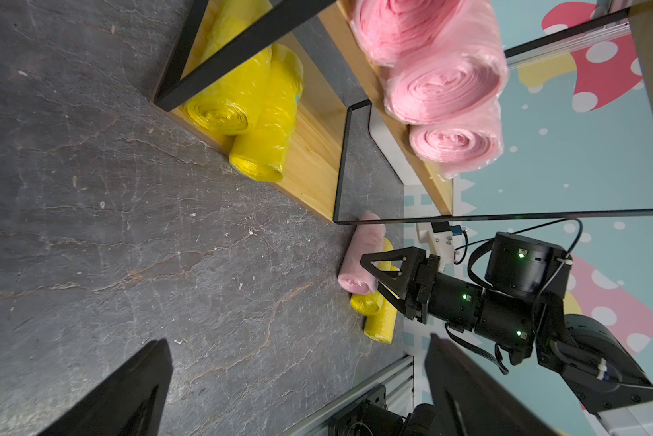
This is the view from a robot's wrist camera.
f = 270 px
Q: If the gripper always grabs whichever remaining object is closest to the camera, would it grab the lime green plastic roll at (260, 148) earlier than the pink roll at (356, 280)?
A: yes
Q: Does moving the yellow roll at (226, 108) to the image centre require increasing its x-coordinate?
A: yes
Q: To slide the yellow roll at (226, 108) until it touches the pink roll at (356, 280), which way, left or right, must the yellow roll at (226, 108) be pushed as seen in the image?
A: right
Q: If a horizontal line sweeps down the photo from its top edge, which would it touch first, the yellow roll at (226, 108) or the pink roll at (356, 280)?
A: the yellow roll
